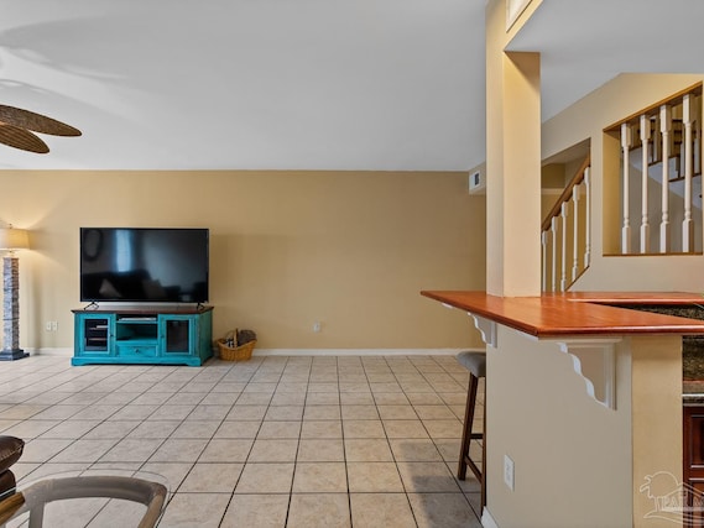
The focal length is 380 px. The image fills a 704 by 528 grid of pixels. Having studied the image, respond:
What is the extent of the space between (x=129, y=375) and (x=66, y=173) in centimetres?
295

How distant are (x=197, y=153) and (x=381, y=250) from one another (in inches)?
103

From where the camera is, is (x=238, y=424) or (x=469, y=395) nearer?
(x=469, y=395)

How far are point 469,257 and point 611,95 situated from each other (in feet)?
9.16

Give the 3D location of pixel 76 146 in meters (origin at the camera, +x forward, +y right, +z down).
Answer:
(4.02, -3.03, -1.29)

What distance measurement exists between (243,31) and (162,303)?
378 centimetres

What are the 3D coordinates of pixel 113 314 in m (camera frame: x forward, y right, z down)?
(4.56, -2.96, 0.63)

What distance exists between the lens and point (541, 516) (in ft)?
4.68

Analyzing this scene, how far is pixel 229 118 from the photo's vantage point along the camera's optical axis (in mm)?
3287

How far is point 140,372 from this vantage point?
170 inches

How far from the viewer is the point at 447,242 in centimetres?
525

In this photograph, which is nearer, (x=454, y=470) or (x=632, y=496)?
(x=632, y=496)

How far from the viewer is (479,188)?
192 inches

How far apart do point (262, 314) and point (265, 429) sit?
93.9 inches

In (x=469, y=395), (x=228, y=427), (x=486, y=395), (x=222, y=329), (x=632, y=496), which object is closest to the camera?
(x=632, y=496)

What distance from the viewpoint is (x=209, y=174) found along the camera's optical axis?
5.08 m

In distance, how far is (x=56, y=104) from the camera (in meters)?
2.92

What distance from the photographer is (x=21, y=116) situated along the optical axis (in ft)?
6.78

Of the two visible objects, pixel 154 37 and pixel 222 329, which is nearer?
pixel 154 37

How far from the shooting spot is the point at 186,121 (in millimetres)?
3365

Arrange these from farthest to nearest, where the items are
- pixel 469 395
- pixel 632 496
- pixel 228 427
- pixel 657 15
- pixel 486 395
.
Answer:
pixel 228 427
pixel 469 395
pixel 486 395
pixel 657 15
pixel 632 496

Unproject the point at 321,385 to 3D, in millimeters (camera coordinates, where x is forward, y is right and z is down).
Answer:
(3947, -329, 1269)

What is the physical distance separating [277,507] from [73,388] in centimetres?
298
